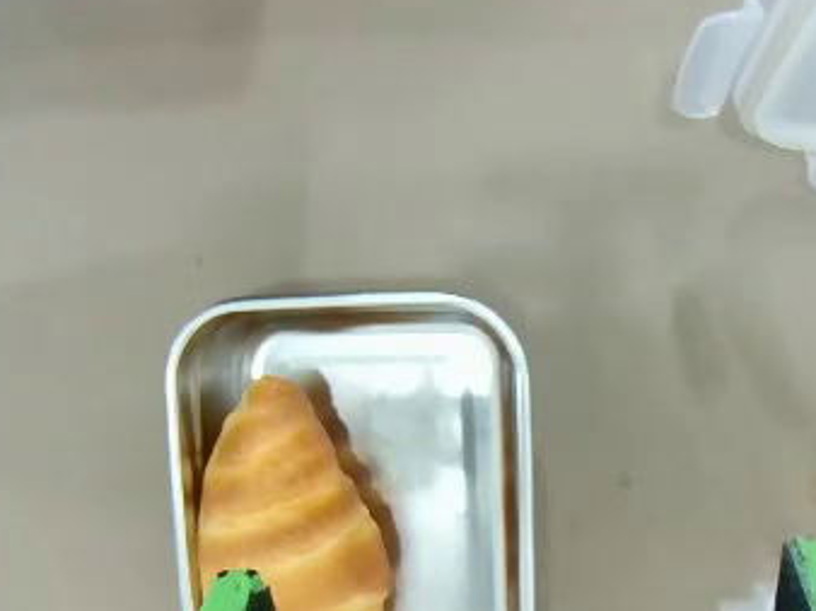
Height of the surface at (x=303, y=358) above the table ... 0.000 m
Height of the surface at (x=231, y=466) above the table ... 0.051 m
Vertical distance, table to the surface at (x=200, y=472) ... 0.044 m
